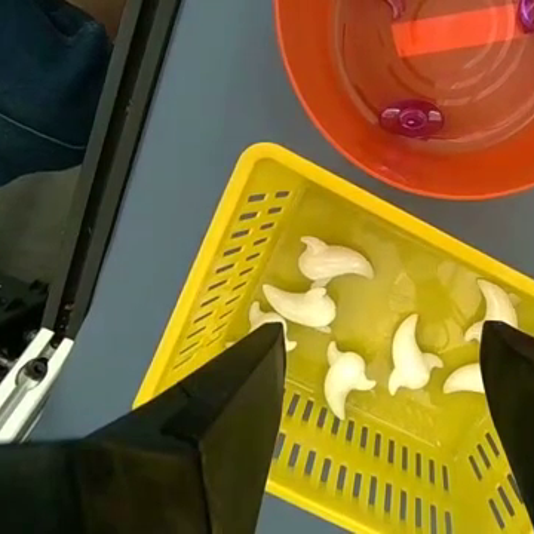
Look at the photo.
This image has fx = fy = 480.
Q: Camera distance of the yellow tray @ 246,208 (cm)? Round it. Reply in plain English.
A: Its depth is about 16 cm.
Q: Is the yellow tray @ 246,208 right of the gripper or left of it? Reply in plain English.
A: Pretty sure it's left.
